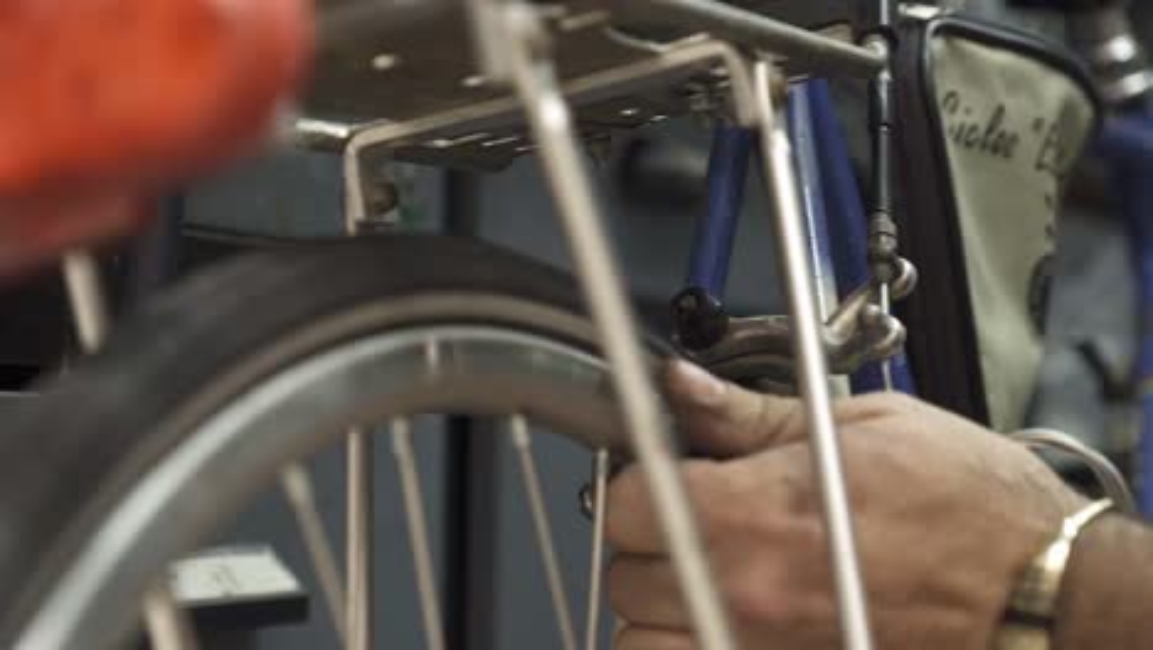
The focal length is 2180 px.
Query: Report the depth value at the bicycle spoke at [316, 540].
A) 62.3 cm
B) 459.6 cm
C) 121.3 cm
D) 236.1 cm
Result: A)
